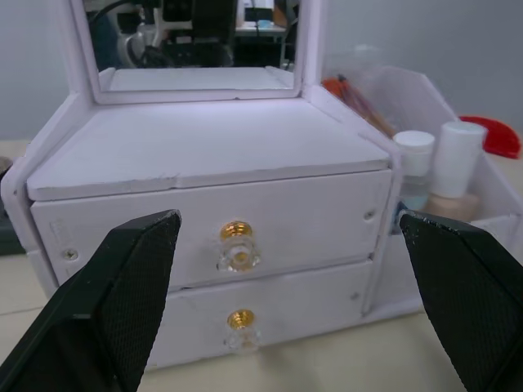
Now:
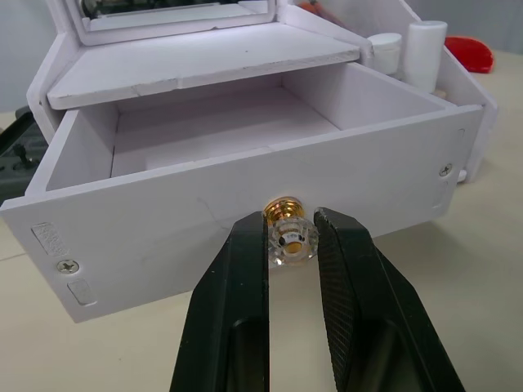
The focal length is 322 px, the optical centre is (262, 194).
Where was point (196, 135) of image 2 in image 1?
hidden
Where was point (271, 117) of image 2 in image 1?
hidden
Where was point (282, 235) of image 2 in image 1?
moved
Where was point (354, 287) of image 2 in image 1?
on the gripper
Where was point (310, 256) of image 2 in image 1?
on the gripper
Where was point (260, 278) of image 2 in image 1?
on the gripper
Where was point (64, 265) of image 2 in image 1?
on the gripper
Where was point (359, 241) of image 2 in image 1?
on the gripper
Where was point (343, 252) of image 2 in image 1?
on the gripper
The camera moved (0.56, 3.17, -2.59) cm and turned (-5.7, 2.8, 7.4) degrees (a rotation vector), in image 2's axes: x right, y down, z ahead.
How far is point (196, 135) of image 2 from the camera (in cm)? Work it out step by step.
In image 1: hidden, so can't triangulate
Estimated depth ≈ 19.3 cm
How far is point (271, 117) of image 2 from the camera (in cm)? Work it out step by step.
In image 1: hidden, so can't triangulate
Estimated depth ≈ 21.0 cm
